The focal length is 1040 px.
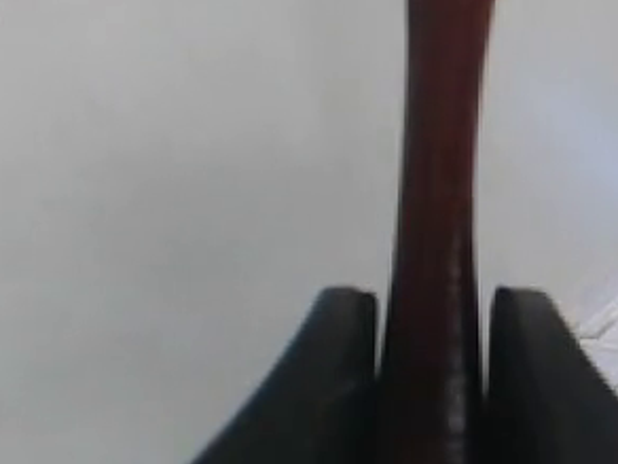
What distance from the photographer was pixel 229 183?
13.95 inches

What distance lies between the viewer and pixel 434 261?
0.335 feet

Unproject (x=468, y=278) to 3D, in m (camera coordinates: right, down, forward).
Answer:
(0.016, 0.005, 0.104)

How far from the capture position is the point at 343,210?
39.7 cm

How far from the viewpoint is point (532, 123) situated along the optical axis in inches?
16.56

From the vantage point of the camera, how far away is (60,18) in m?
0.275

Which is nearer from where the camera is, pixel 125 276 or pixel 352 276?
pixel 125 276

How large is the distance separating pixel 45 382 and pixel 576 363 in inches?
12.05

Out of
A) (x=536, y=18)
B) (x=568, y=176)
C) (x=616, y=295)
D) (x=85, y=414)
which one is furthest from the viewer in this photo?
(x=616, y=295)

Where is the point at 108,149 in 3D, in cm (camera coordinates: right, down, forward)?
(-5.8, -2.5, 31.7)

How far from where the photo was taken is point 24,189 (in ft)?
1.022

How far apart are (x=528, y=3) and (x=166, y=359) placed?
187 mm

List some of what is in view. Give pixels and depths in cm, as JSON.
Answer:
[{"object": "spoon", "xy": [449, 3], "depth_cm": 9.3}]

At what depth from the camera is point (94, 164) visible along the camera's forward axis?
318mm

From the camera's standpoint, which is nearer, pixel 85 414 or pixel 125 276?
pixel 125 276

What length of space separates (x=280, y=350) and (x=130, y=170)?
0.143 metres

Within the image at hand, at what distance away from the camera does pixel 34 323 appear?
1.167 feet

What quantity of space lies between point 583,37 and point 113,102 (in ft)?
0.625
